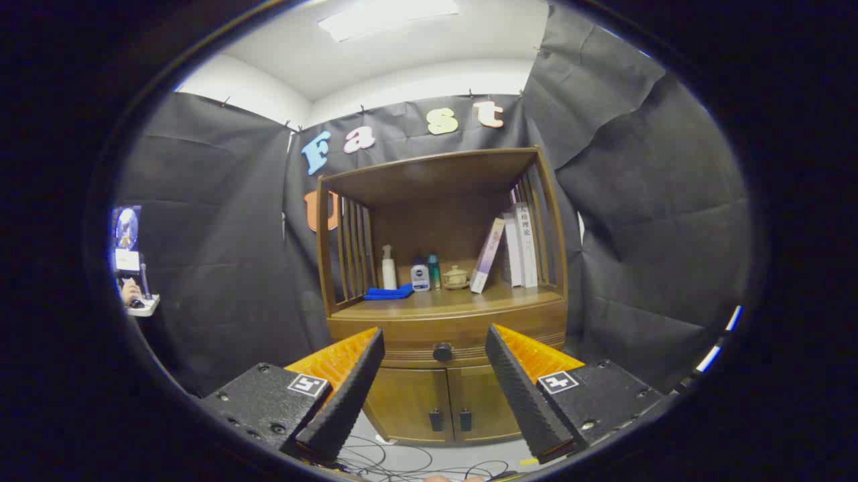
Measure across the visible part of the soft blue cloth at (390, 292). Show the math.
Real size ≈ 15.7 cm
Opposite edges: (364, 295), (413, 290)
Size in the image = sqrt((413 - 364)^2 + (295 - 290)^2) = 49 px
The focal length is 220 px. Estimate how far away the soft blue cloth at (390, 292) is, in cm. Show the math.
Distance from the camera = focal length * real size / size in the image = 220 * 15.7 / 49 = 70.5 cm
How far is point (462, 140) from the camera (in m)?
1.255
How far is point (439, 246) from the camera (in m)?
0.782
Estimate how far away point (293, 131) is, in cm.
130.5
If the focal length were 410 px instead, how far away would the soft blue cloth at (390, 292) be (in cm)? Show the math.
Distance from the camera = focal length * real size / size in the image = 410 * 15.7 / 49 = 131.4 cm
